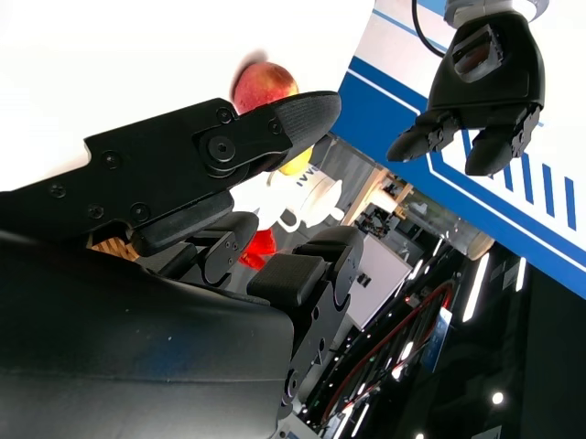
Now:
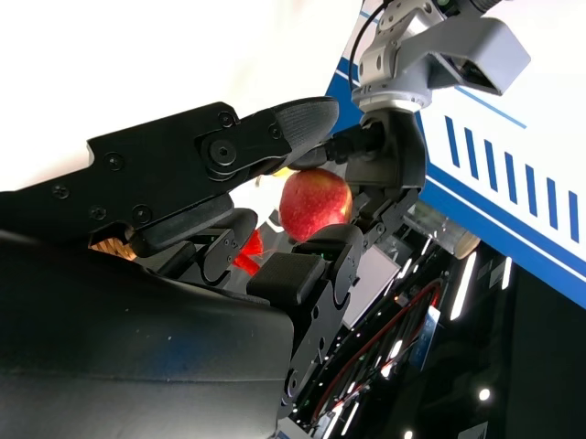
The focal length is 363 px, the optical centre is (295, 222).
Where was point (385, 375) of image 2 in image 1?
[396, 377]
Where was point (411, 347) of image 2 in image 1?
[422, 348]
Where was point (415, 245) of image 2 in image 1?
[426, 246]
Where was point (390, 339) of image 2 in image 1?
[401, 341]
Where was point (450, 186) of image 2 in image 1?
[464, 186]
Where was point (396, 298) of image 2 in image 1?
[407, 299]
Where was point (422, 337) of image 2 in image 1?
[434, 339]
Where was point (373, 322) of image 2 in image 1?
[383, 323]
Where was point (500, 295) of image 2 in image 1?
[514, 297]
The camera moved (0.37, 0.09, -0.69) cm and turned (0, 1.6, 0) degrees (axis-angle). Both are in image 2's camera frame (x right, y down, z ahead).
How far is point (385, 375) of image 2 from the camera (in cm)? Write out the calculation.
Same point in image 1: (396, 377)
Lens distortion: small
With the camera's turn undone = (396, 377) rotated by (0, -1.6, 0) degrees = (385, 376)
Disparity in y = 376 - 375 = 1 px, too small to triangulate
Estimated depth: about 488.9 cm
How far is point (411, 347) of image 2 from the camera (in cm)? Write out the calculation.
Same point in image 1: (422, 348)
Lens distortion: small
With the camera's turn undone = (422, 348) rotated by (0, -1.6, 0) degrees = (411, 347)
Disparity in x = 411 - 411 = 0 px, too small to triangulate
Estimated depth: about 483.2 cm
